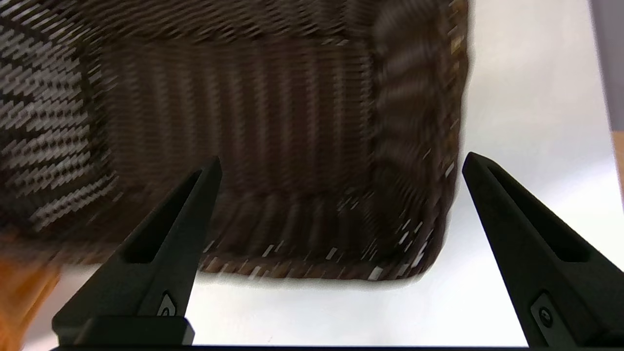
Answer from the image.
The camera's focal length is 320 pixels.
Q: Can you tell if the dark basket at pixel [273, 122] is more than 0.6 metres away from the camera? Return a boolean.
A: False
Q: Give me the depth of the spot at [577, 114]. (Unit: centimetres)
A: ~26.7 centimetres.
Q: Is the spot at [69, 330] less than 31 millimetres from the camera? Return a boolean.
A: False
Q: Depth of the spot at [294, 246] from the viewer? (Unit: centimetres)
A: ~22.1 centimetres.
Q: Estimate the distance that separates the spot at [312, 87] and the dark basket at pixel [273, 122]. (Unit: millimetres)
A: ~47 millimetres.
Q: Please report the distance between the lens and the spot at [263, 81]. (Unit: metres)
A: ~0.279 metres.
